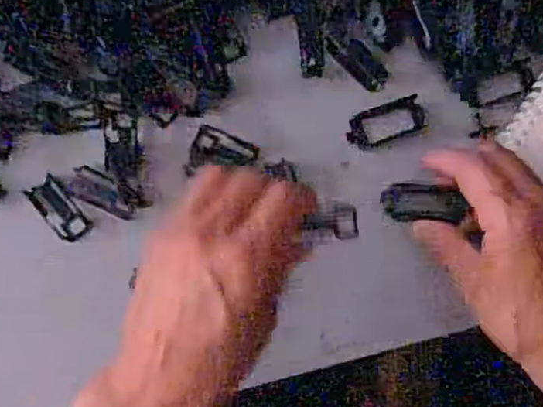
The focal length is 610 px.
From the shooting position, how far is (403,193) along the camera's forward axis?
0.37 meters

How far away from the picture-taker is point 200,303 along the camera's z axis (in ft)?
0.88

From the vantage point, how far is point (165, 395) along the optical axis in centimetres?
27.1

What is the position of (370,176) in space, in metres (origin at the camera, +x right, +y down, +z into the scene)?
(0.064, -0.016, 0.382)

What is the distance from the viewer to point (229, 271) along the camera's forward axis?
0.26 metres

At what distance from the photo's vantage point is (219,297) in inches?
10.40

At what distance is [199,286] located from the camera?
0.877 ft

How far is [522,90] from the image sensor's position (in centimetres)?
38.3

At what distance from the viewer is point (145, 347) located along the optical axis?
274mm

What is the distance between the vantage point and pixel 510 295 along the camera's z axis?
12.06 inches

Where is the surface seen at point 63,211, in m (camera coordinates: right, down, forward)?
(-0.119, 0.006, 0.378)
